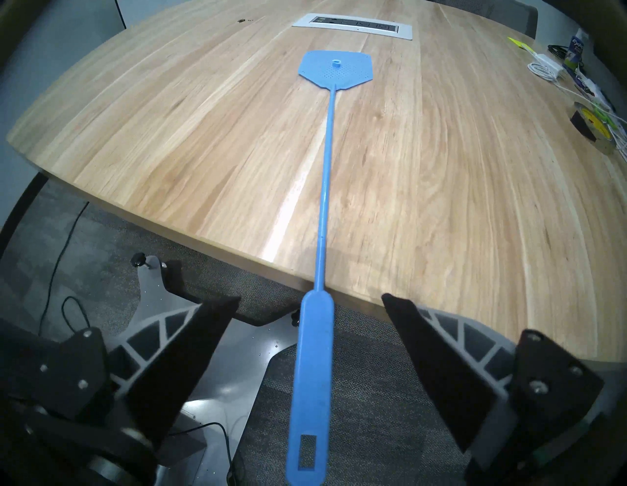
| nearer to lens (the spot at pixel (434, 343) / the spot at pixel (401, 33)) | spot at pixel (434, 343) |
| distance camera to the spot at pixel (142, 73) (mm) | 362 |
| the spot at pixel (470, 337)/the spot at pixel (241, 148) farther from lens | spot at pixel (241, 148) |
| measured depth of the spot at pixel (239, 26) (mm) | 457 |
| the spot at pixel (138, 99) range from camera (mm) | 309 |
